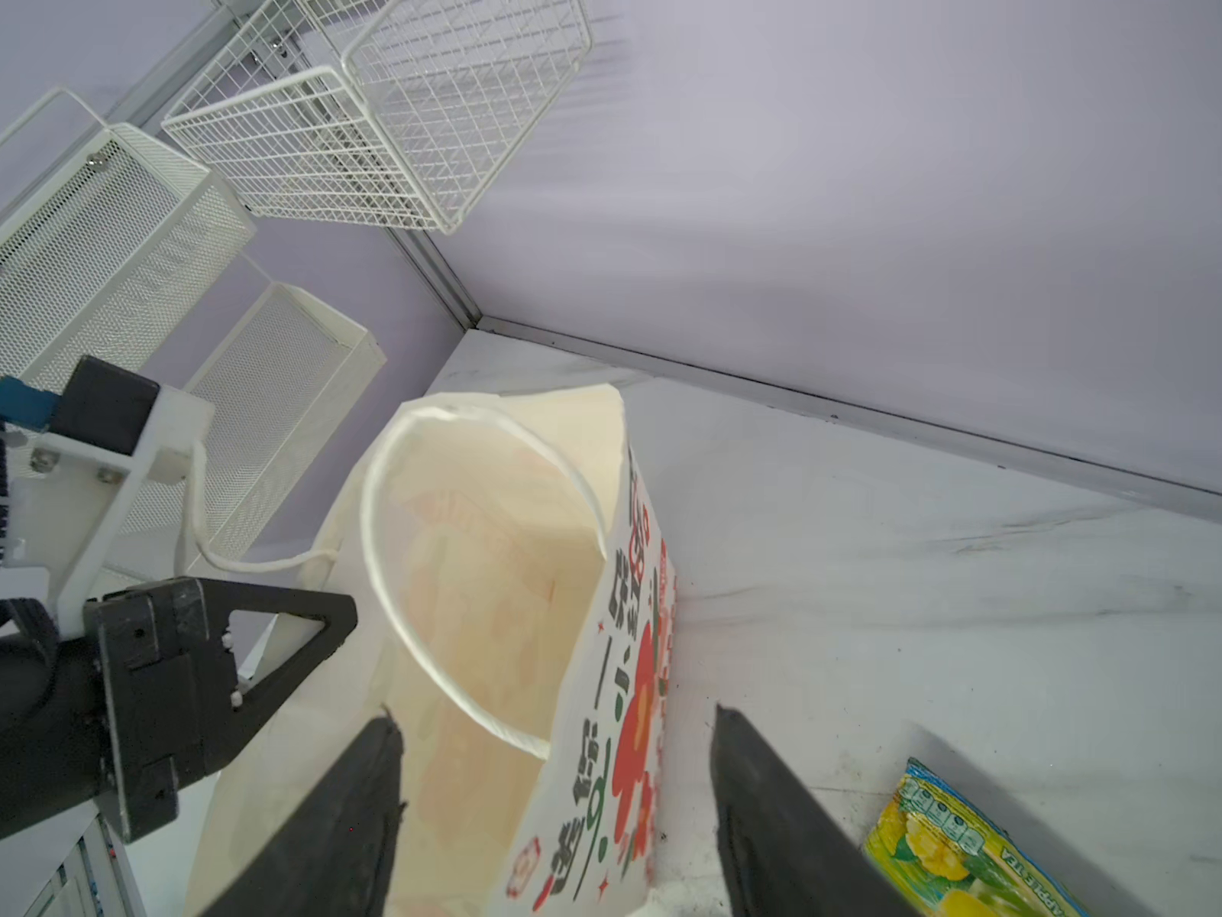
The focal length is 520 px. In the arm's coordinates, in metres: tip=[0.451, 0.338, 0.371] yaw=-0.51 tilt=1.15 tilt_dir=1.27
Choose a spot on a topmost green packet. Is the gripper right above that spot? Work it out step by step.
Topmost green packet: at (947, 857)
Where the gripper would land: (759, 814)
Error right in the picture: about 0.097 m
Error up in the picture: about -0.022 m
Picture right, in the arm's axes = (cos(yaw), sin(yaw)) = (cos(-0.51), sin(-0.51)) = (0.873, -0.488)
Picture up, in the arm's axes = (-sin(yaw), cos(yaw)) = (0.488, 0.873)
Move = error right * picture right + error up * picture up = 0.097 * (0.873, -0.488) + (-0.022) * (0.488, 0.873) = (0.074, -0.067) m
New position = tip + move = (0.451, 0.338) + (0.074, -0.067) = (0.525, 0.271) m
Distance to move = sqrt(0.074^2 + (-0.067)^2) = 0.100 m
Lined up (within 0.02 m)? 0.100 >= 0.02, so no
